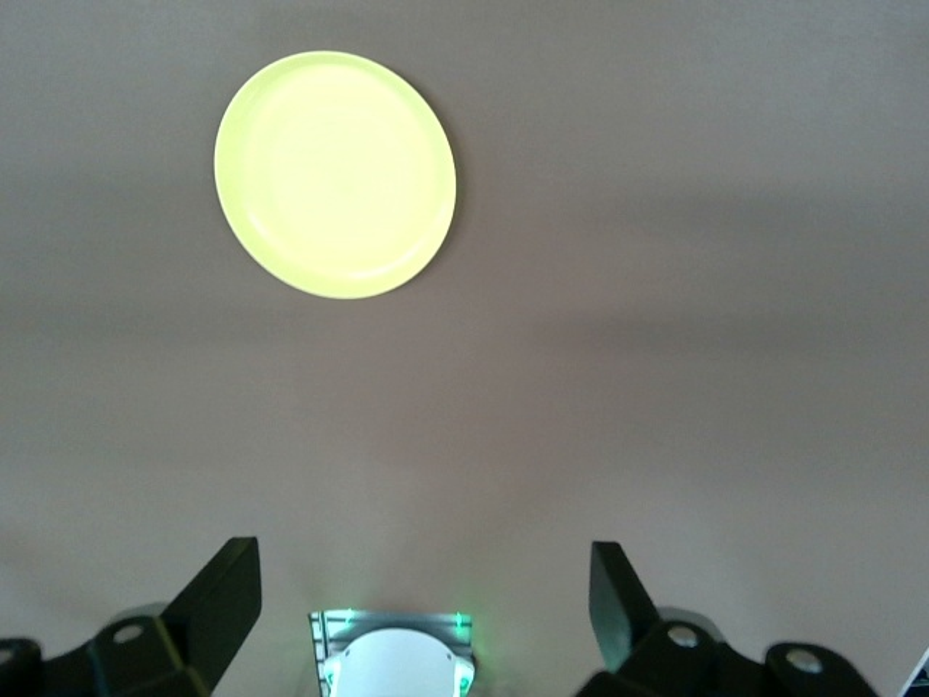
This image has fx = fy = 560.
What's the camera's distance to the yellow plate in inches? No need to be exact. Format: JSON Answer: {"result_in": 17}
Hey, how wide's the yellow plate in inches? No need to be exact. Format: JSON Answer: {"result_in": 7}
